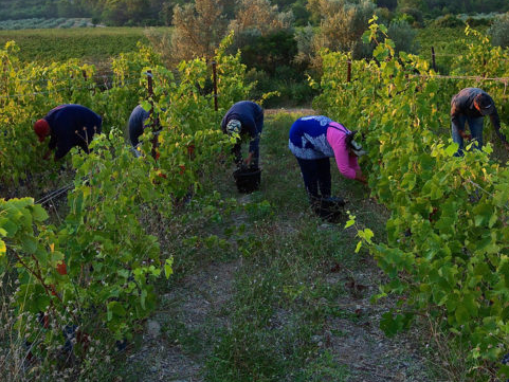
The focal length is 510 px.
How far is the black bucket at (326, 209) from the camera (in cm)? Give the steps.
Edges: (311, 207), (345, 207)
True size ~ 34.8 cm
Apparent size = 345 - 311 = 34 px
Distance = focal length * true size / apparent size = 510 * 34.8 / 34 = 522.0 cm
